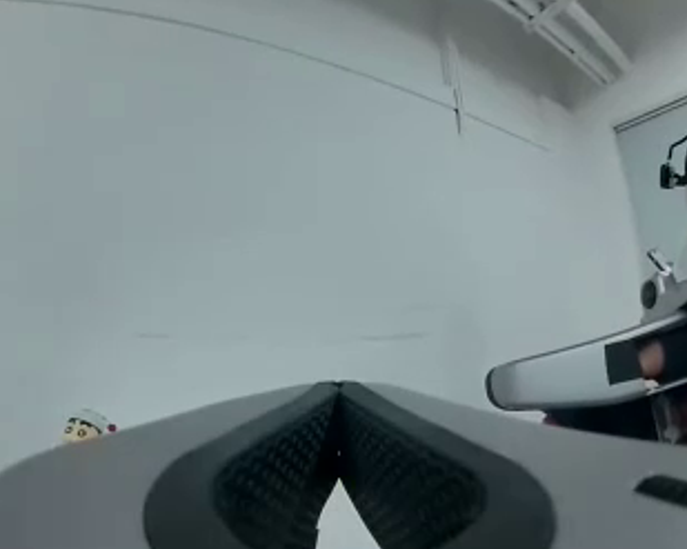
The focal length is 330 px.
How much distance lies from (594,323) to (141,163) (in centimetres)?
240.7

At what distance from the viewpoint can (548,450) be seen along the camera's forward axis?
71mm

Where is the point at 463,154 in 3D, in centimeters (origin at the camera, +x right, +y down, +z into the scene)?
(55.1, -53.7, 141.1)

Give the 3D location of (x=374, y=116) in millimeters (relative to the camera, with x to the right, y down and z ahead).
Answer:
(125, -619, 1220)

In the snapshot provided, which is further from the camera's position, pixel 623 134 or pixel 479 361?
pixel 623 134

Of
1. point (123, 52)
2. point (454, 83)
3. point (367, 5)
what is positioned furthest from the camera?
point (454, 83)

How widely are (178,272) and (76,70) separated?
745 mm

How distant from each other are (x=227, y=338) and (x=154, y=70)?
89.6cm

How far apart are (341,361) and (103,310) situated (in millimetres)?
730

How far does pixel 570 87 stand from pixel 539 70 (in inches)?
11.45

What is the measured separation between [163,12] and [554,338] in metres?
2.268

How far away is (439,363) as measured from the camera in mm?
1262

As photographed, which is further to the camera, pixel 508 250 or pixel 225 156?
pixel 508 250

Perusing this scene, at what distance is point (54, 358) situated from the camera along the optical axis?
0.744 m

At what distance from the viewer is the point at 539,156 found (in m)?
1.677

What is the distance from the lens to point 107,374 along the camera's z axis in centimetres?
80.5

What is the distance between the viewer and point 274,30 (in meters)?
1.063

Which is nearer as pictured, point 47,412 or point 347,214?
point 47,412

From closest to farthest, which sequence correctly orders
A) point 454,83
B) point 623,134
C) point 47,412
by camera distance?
point 47,412 → point 454,83 → point 623,134

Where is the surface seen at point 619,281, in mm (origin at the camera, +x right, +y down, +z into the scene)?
(1663, 89, 1719)

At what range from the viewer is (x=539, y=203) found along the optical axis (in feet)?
5.333

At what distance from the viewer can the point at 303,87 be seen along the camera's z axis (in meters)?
1.099

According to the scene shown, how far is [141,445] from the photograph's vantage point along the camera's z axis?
0.242 feet
